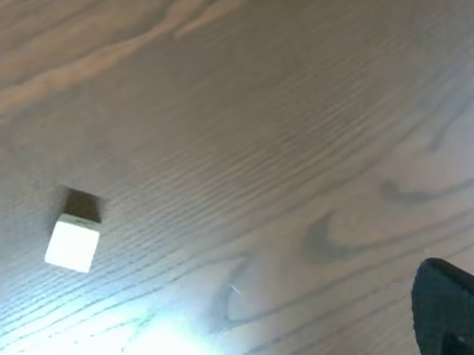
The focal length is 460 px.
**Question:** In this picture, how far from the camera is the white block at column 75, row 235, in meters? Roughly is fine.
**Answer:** 0.32 m.

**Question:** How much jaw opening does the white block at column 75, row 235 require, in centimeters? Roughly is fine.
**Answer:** 3 cm.

